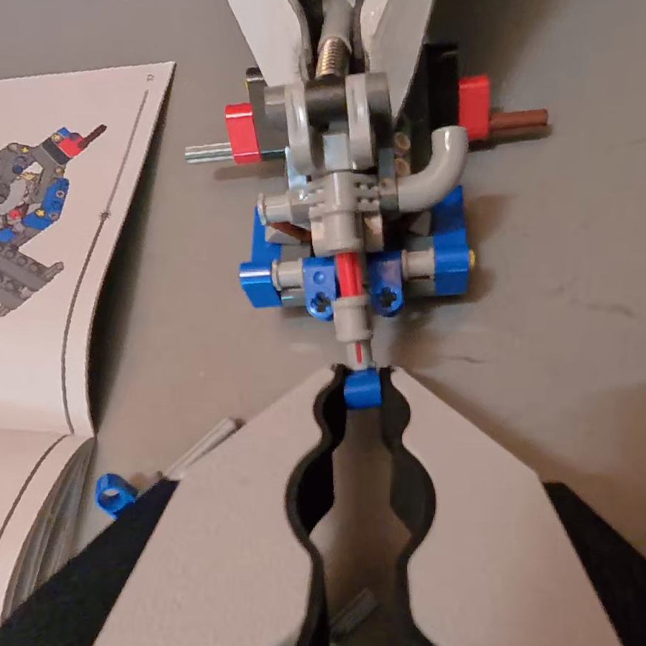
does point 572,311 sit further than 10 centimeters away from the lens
Yes.
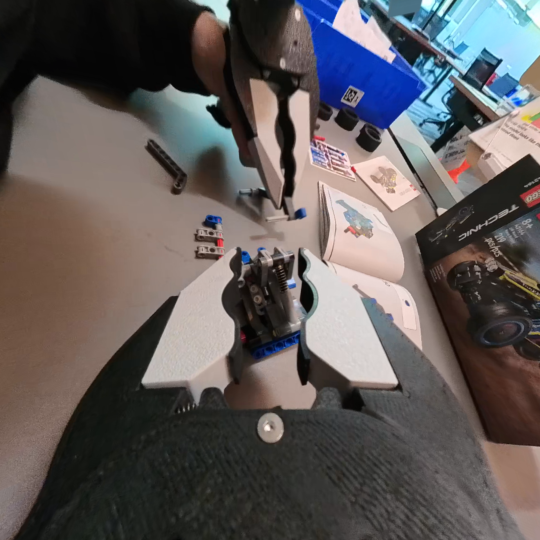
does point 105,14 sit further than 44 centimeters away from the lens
No.
